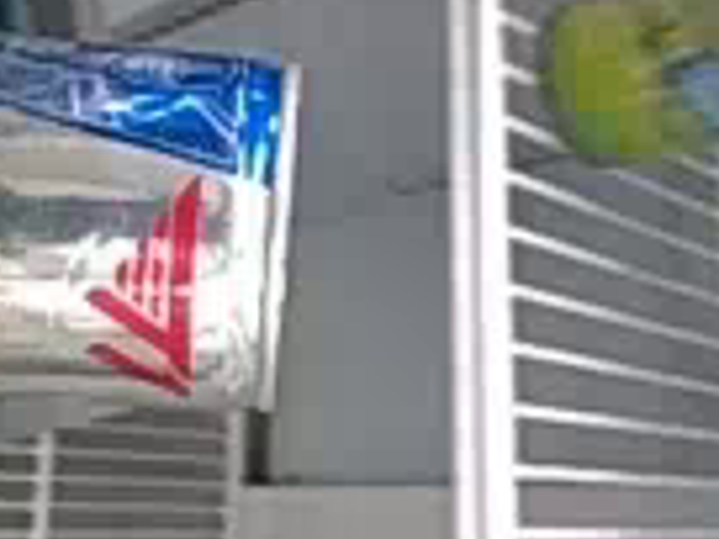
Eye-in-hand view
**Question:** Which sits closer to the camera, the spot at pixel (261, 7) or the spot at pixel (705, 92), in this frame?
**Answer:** The spot at pixel (705, 92).

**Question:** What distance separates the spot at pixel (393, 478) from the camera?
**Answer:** Approx. 30.4 in.

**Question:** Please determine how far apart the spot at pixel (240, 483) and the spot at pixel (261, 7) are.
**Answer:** Approx. 17.7 in.

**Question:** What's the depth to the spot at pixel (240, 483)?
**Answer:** Approx. 33.3 in.

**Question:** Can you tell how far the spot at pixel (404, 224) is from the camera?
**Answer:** Approx. 31.4 in.

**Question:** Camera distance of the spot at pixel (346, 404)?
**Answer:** Approx. 31.9 in.

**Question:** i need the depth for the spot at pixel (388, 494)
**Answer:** Approx. 29.7 in.

